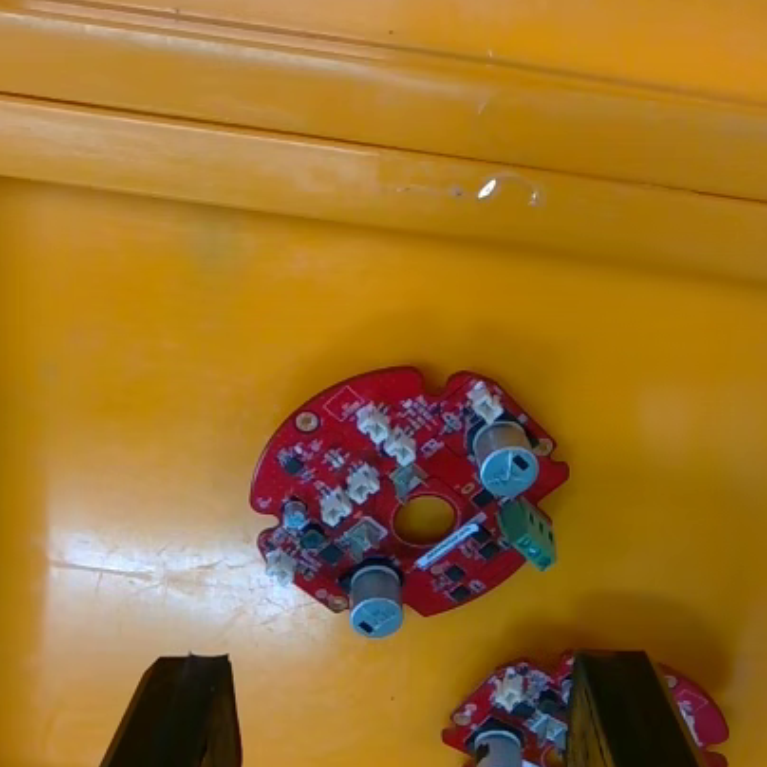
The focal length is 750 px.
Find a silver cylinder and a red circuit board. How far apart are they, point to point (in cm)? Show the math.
Silver cylinder: at (376, 602), depth: about 22.0 cm
Red circuit board: at (325, 443), depth: about 21.4 cm
Gap across the image: about 5.0 cm
Depth gap = 22.0 - 21.4 = 0.6 cm
Total distance = sqrt(gap across the image^2 + depth gap^2) = sqrt(5.0^2 + 0.6^2) = 5.0 cm
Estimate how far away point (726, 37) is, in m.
0.191
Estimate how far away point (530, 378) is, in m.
0.221
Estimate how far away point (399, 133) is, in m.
0.140
